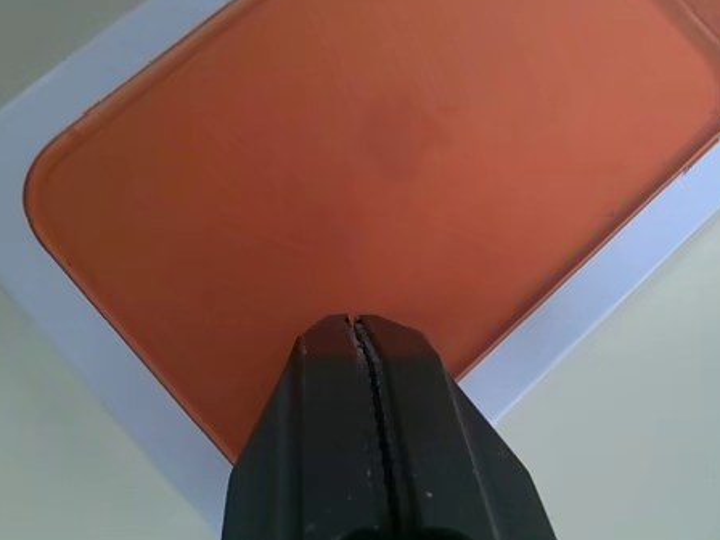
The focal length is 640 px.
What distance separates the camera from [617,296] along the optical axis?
0.123m

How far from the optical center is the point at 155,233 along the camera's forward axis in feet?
0.318

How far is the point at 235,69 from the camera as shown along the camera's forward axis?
4.16 inches

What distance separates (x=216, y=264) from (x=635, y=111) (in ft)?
0.261

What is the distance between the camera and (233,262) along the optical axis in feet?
0.325

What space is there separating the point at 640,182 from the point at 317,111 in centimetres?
5.9

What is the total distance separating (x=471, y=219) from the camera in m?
0.110

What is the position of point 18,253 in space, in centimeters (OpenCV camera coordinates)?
(-5.5, -0.3, 9.8)

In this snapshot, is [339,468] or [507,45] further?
[507,45]

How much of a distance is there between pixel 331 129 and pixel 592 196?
0.154 feet

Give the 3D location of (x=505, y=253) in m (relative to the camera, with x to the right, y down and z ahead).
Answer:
(0.024, -0.003, 0.110)

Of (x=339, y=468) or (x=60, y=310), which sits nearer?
(x=339, y=468)

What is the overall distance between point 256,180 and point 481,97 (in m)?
0.042

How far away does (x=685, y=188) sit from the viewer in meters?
0.122

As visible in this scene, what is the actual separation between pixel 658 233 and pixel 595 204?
16 millimetres

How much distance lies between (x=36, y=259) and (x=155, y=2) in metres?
0.052

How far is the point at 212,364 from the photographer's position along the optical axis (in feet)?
0.314

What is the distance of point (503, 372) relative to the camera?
0.110 metres

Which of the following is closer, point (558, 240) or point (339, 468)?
point (339, 468)

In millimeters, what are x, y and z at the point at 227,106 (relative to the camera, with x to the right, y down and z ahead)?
(-22, -27, 104)

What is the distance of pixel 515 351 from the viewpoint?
11.1 centimetres
